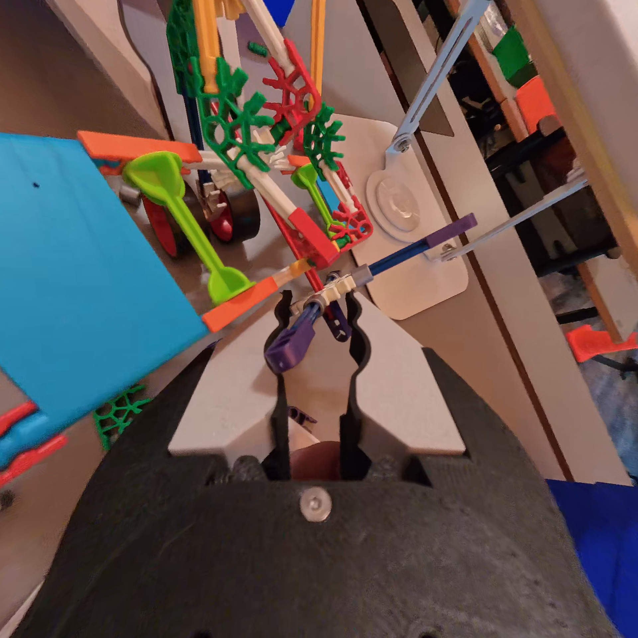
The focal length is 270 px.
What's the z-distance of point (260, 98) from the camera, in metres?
0.085 m

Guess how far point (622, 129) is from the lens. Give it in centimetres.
12.4 cm

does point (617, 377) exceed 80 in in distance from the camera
yep

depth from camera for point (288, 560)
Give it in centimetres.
4.3 cm

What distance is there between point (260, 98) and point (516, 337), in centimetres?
40.3 cm

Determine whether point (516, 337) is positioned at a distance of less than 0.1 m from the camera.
nope

